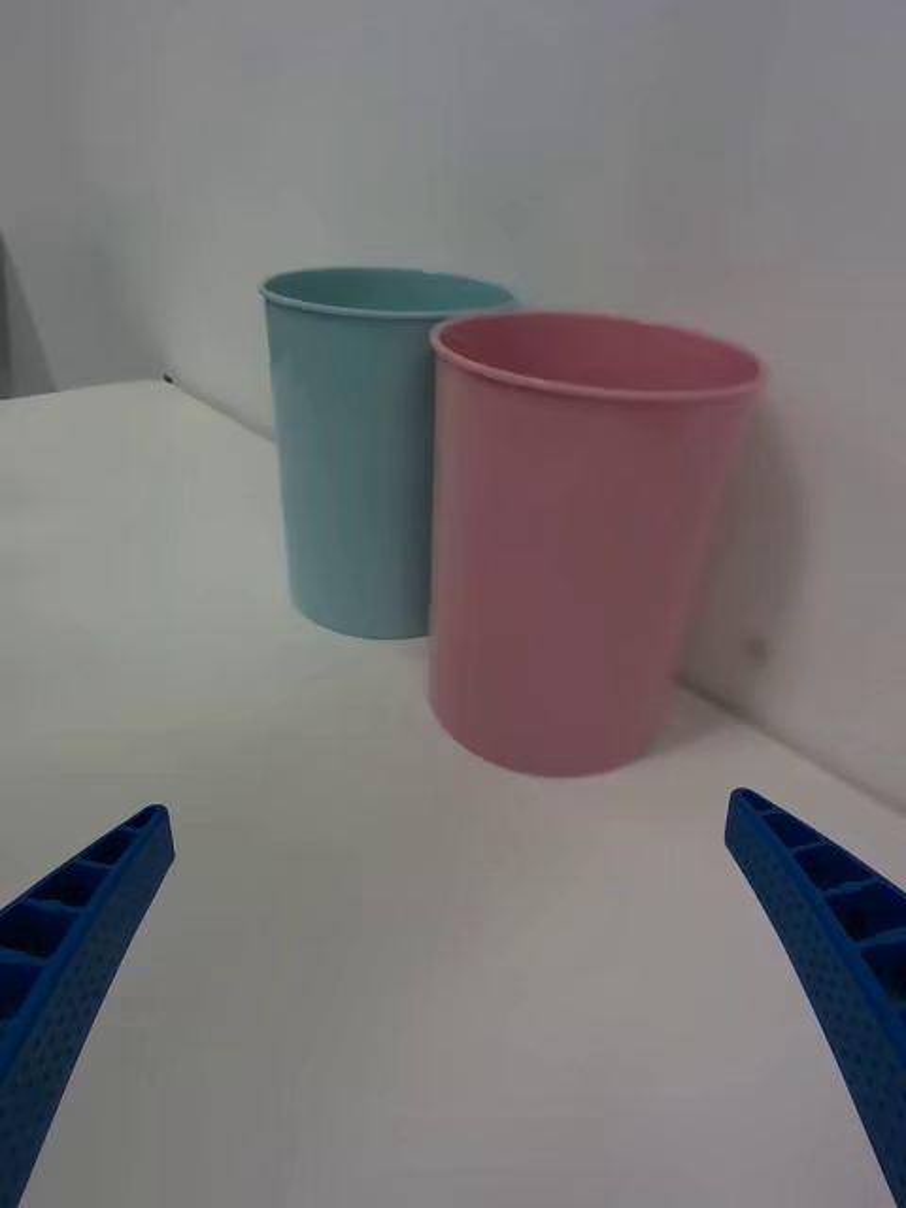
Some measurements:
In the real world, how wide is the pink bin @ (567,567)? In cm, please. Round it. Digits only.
14
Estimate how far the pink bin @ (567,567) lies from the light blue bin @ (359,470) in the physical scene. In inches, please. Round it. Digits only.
6
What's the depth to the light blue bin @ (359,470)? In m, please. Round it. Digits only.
0.45
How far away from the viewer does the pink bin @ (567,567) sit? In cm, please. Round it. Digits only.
35
